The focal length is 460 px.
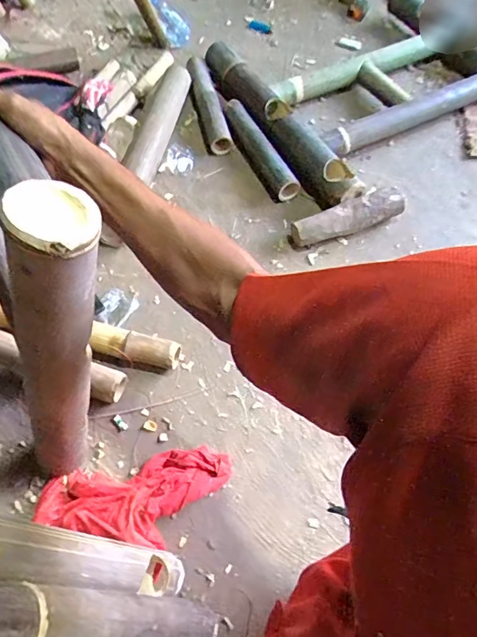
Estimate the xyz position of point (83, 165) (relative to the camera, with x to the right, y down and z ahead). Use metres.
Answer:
(-0.155, -0.153, 0.466)

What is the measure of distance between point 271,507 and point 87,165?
552 millimetres

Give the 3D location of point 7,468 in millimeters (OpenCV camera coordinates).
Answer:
(-366, 237, 735)

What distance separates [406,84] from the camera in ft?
4.090

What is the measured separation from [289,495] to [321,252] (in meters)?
0.484

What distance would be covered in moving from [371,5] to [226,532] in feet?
5.157

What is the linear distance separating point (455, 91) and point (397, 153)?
0.233 metres

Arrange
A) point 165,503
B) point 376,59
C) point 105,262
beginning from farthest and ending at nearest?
point 376,59 → point 105,262 → point 165,503

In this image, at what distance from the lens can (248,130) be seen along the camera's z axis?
1.082m

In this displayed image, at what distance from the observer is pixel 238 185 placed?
104.0 cm

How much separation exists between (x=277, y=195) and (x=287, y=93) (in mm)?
298

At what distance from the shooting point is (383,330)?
0.227m

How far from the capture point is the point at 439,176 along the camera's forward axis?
1.090 meters

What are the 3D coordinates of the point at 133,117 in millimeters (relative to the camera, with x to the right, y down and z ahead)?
(-247, -471, 1088)

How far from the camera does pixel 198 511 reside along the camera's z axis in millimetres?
705

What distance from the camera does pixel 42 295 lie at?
40.1cm

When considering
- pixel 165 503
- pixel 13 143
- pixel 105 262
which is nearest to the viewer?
pixel 13 143

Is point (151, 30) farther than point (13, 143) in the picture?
Yes

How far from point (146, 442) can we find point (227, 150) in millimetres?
692

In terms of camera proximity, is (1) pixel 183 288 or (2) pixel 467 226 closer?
(1) pixel 183 288

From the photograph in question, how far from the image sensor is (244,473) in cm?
74.1

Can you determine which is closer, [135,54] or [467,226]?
[467,226]

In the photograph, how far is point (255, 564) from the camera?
2.221 feet
